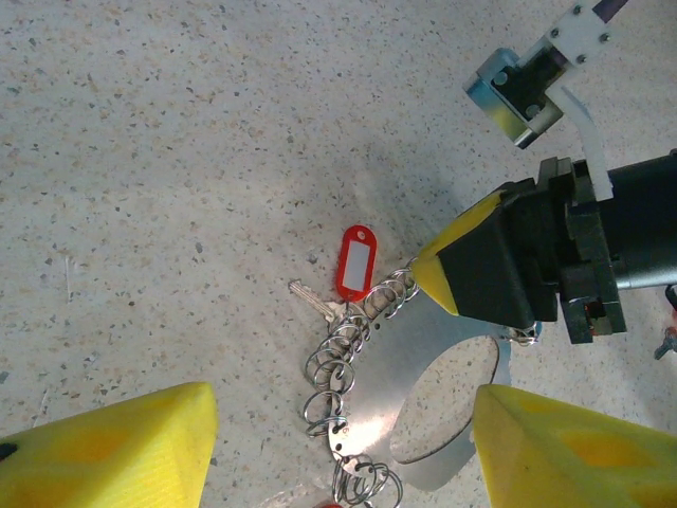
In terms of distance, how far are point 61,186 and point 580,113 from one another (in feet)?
0.74

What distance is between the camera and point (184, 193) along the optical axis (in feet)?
0.69

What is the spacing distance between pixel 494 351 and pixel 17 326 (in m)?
0.28

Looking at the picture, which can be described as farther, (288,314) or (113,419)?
(288,314)

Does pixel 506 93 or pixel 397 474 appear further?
pixel 397 474

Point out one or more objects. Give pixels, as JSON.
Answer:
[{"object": "keyring", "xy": [414, 365]}]

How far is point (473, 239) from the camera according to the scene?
0.629ft

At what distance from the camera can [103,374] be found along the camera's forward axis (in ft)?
0.60

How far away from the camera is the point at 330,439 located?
0.748ft

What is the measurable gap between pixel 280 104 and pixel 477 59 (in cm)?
19.3

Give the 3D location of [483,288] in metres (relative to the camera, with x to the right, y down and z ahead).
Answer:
(0.070, 0.017, 0.199)

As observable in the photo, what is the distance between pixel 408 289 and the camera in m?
0.27

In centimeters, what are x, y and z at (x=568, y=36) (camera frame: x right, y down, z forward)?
(8.6, -8.1, 15.2)

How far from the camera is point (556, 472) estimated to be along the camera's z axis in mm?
60

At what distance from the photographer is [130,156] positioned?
202 mm

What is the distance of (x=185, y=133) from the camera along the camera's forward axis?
217mm

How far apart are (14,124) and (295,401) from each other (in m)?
0.19

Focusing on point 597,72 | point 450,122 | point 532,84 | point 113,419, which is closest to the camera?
point 113,419
